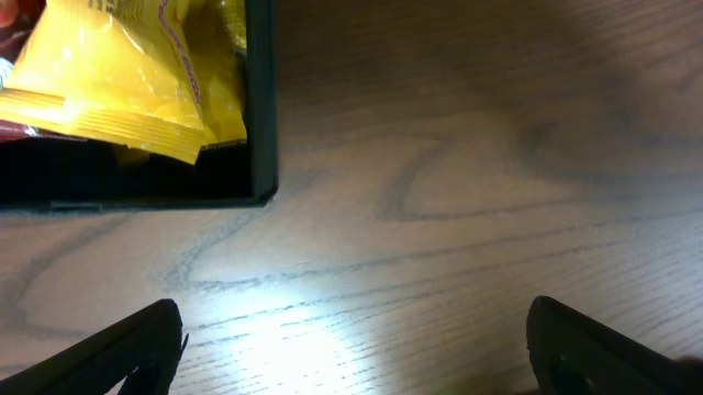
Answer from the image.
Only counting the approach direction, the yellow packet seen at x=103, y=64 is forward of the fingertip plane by 46mm.
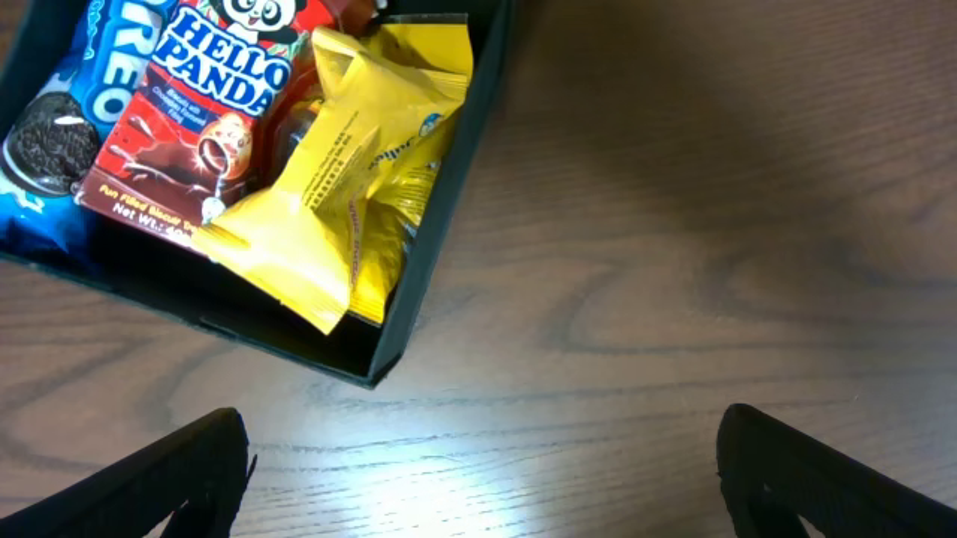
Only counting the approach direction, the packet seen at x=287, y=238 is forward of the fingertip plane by 113mm.
